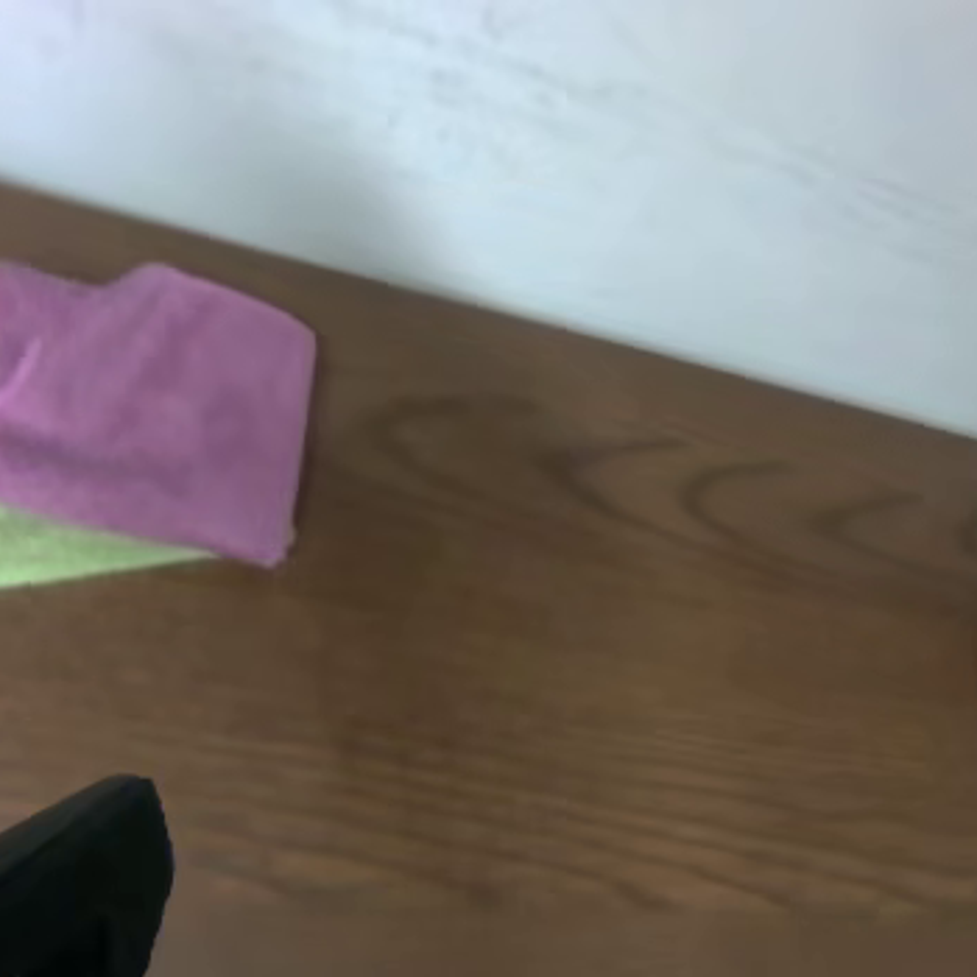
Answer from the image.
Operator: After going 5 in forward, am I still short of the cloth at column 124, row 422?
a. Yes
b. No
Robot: a
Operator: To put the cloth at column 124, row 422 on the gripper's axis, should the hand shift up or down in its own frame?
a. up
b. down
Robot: b
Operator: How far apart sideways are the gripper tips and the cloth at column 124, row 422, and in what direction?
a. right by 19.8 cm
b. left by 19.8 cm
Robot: b
